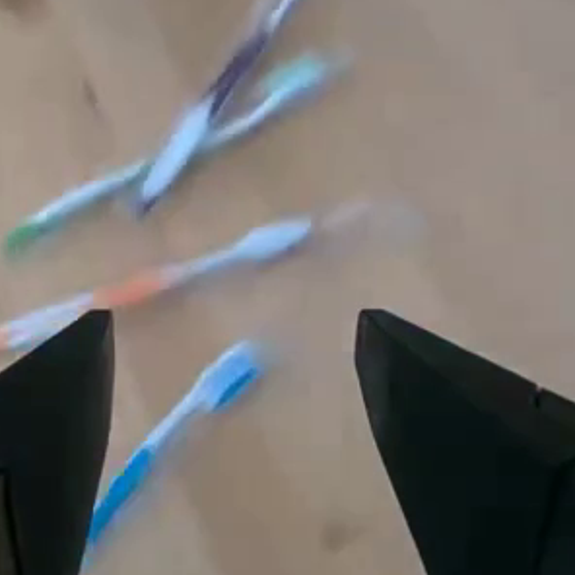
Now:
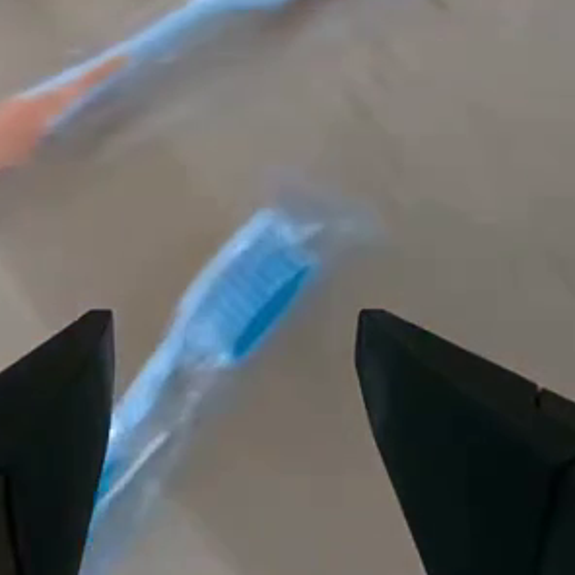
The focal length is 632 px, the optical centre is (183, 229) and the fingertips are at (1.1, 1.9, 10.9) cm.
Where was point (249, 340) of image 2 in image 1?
[224, 400]
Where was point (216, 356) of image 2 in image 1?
[207, 405]
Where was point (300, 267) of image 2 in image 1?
[251, 367]
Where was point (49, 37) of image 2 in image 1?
[166, 252]
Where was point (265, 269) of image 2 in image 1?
[235, 365]
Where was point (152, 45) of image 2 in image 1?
[208, 267]
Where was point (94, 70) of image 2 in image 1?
[183, 271]
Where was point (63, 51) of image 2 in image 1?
[170, 260]
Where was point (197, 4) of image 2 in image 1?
[228, 253]
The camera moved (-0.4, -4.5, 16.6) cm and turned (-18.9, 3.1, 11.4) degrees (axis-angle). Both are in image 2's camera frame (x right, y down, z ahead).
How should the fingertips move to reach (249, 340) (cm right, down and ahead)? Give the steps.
In image 1: (224, 400)
Lens distortion: small
Without the rotation = (224, 400) rotated by (18.9, -3.1, -11.4) degrees = (200, 181)
Disparity in y = 181 - 340 = -159 px
Pixels from centre = 181 - 229 = -48 px
Depth = (focal length × move down - pixels from centre × move ahead) / disparity = (632 × (-4.5) - (-48) × 16.6) / (-159) = (-2844 - (-796.8)) / (-159) = -2047.2 / (-159) = 12.9 cm
Right of the camera = (x - centre x) × depth / focal length = (249 - 183) × 12.9 / 632 = 1.3 cm
Down from the camera = (y - centre y) × depth / focal length = (340 - 229) × 12.9 / 632 = 2.3 cm
Offset = (right, down, depth) - fingertips = (1.3, 2.3, 12.9) - (1.1, 1.9, 10.9) = (0.2, 0.4, 2.0) cm
Between the fingers? no
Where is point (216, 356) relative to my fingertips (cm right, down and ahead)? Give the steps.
In image 1: (207, 405)
Lens distortion: small
Without the rotation = (207, 405) rotated by (18.9, -3.1, -11.4) degrees = (185, 189)
Disparity in y = 189 - 356 = -167 px
Pixels from centre = 189 - 229 = -40 px
Depth = (focal length × move down - pixels from centre × move ahead) / disparity = (632 × (-4.5) - (-40) × 16.6) / (-167) = (-2844 - (-664)) / (-167) = -2180 / (-167) = 13.1 cm
Right of the camera = (x - centre x) × depth / focal length = (216 - 183) × 13.1 / 632 = 0.7 cm
Down from the camera = (y - centre y) × depth / focal length = (356 - 229) × 13.1 / 632 = 2.6 cm
Offset = (right, down, depth) - fingertips = (0.7, 2.6, 13.1) - (1.1, 1.9, 10.9) = (-0.4, 0.7, 2.2) cm
Between the fingers? no
